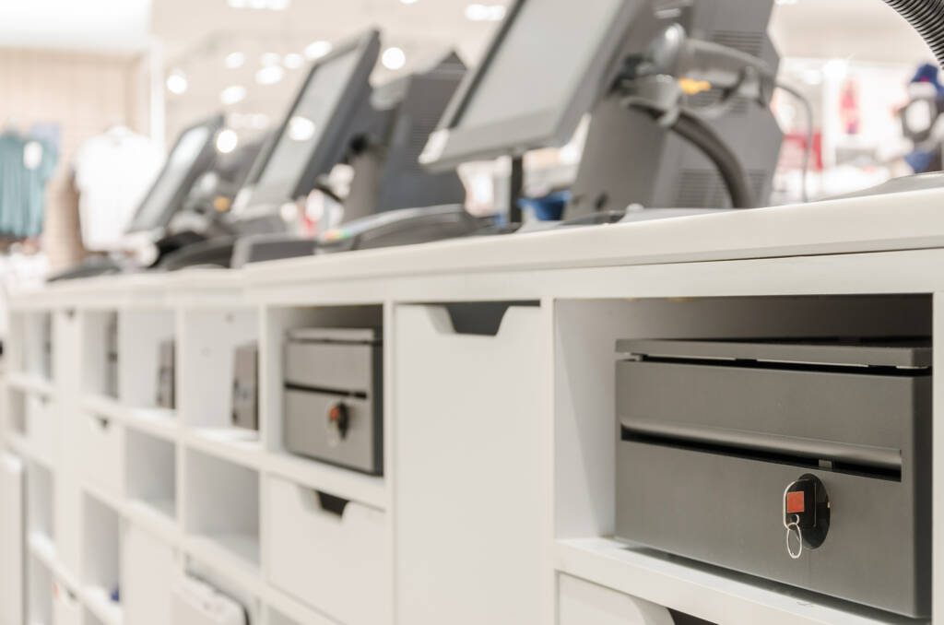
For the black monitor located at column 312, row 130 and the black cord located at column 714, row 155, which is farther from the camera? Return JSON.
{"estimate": "black monitor"}

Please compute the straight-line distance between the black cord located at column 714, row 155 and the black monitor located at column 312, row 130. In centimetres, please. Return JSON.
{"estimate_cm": 93.0}

